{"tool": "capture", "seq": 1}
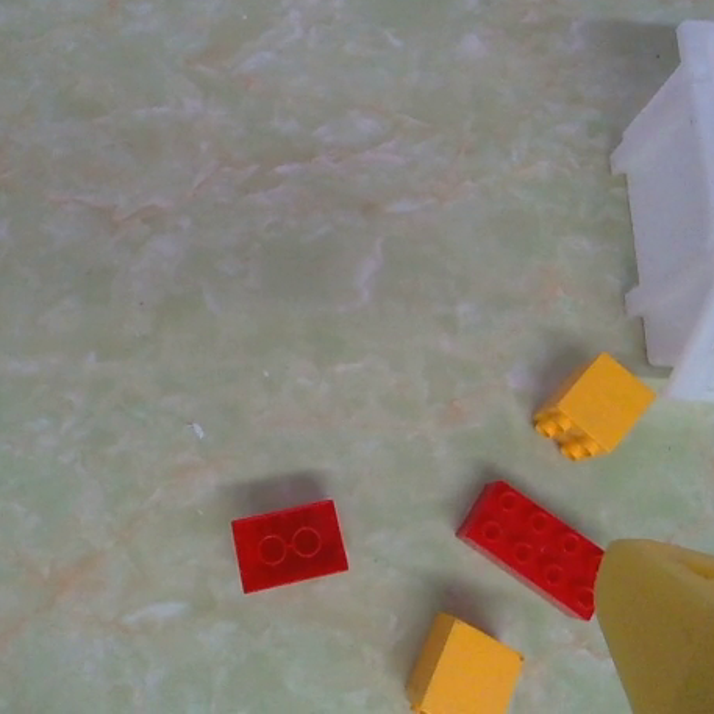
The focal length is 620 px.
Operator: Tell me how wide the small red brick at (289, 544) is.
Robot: Close to 3.1 centimetres.
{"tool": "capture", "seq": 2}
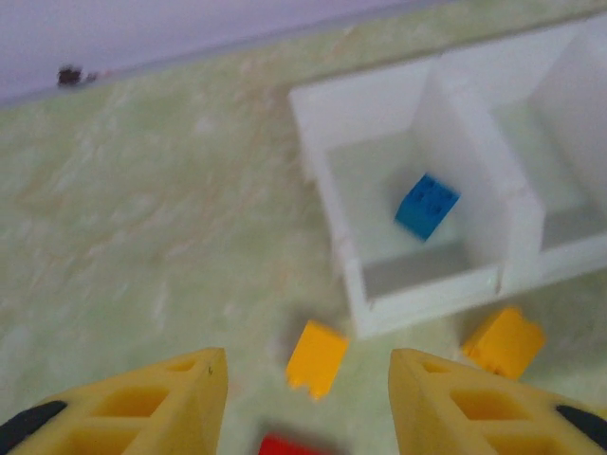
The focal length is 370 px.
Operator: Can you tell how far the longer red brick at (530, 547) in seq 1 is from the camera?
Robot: Its depth is about 27.7 centimetres.
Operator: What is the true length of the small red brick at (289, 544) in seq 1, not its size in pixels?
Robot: Probably 4.7 centimetres.
